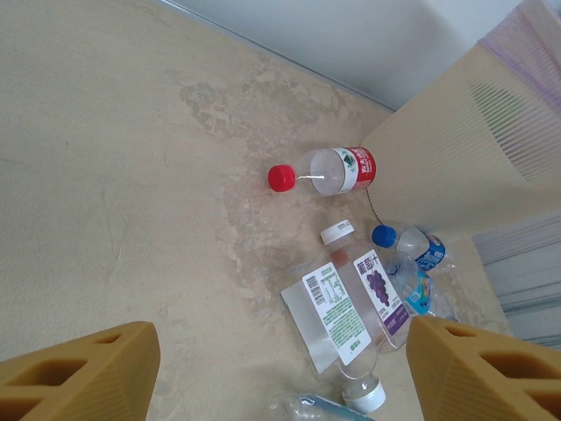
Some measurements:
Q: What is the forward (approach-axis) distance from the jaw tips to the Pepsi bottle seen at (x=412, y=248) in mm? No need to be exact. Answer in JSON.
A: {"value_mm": 346}
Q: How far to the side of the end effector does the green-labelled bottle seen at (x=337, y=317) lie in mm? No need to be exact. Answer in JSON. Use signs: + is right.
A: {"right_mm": 59}
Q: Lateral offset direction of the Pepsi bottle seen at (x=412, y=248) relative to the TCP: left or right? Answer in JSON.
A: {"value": "right"}
